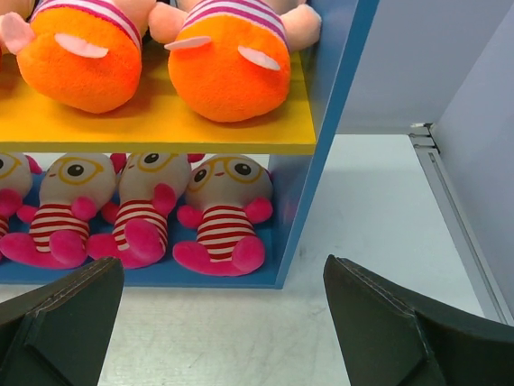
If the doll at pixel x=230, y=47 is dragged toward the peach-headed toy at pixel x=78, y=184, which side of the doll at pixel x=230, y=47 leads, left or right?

left

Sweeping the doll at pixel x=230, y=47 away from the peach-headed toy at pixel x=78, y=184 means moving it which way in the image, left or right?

right

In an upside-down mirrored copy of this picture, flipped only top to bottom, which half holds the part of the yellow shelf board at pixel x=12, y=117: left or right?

left

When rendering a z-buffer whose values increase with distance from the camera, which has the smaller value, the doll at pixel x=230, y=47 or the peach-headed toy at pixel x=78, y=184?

the doll

